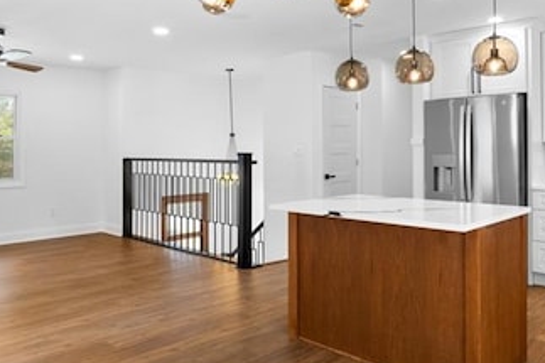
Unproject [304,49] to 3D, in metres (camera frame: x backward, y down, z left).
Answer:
(-6.46, -1.68, -0.40)

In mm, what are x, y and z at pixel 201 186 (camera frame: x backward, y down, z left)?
(-7810, 62, 1074)

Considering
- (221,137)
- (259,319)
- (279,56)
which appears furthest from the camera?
(221,137)

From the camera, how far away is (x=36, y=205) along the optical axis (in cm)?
753

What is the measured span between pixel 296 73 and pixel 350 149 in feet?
4.07

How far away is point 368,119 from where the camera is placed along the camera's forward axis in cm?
710

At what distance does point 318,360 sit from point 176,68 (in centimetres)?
569

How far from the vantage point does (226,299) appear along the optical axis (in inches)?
181

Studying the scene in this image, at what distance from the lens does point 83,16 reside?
15.7 ft

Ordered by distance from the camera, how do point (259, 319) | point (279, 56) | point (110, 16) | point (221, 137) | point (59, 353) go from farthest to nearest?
point (221, 137) > point (279, 56) > point (110, 16) > point (259, 319) > point (59, 353)

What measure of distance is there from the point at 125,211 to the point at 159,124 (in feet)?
4.89

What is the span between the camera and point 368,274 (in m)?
3.20

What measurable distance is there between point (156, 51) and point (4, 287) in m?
3.26

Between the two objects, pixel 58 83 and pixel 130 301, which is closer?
pixel 130 301

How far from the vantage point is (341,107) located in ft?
22.3

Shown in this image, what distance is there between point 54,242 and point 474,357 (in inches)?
244

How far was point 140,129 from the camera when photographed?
7951mm

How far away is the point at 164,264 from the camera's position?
19.8 feet

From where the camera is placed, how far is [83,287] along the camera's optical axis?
4997 mm

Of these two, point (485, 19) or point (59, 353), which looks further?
point (485, 19)

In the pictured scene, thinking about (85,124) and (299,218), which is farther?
(85,124)

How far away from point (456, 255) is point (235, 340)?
166 centimetres

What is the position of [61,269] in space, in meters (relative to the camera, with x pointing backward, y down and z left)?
(-5.75, 0.95, 2.33)
